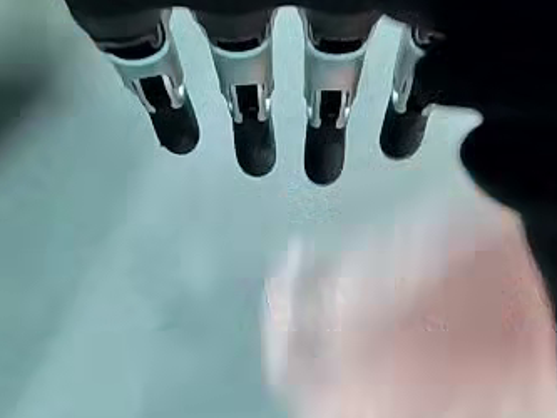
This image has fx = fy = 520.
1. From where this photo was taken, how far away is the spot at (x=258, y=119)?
15.9cm
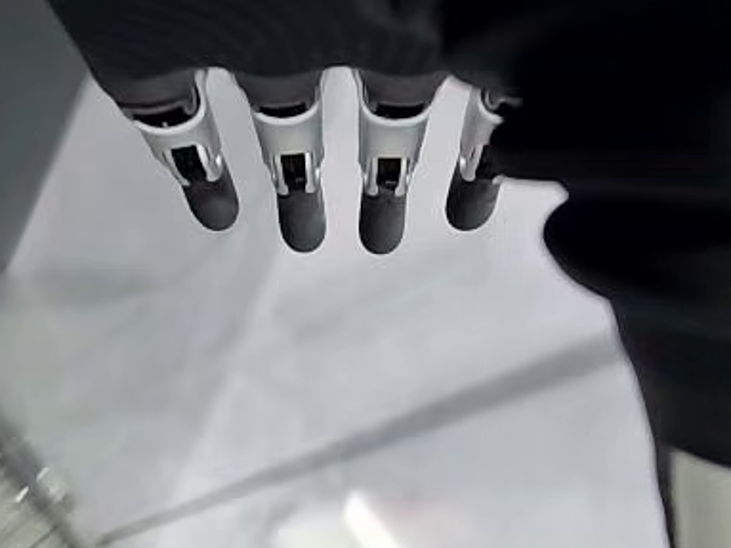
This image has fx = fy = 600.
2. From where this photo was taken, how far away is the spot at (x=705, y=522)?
7.7cm
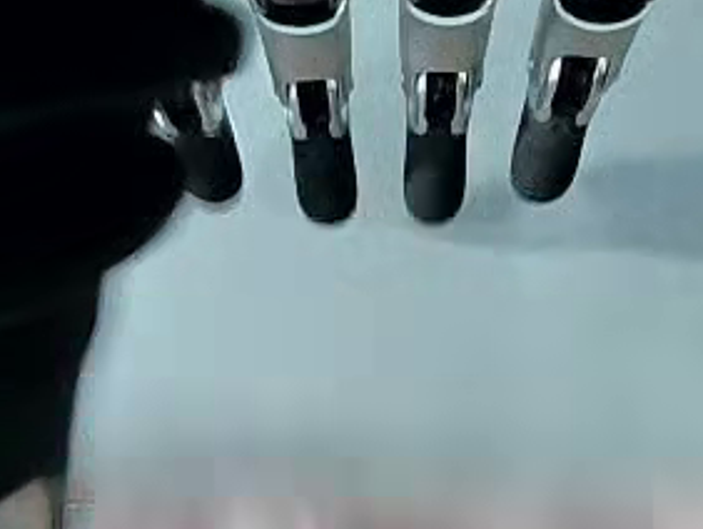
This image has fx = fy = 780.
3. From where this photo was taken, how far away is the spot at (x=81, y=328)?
6.8cm
